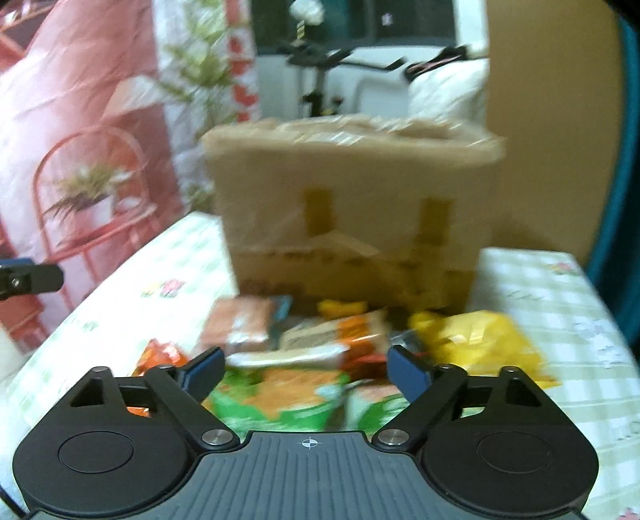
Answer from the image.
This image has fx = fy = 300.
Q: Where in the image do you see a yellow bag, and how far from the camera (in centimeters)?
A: (480, 344), 22.6 centimeters
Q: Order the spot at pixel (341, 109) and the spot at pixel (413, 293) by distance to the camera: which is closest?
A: the spot at pixel (413, 293)
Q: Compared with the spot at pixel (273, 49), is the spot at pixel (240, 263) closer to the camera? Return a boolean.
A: true
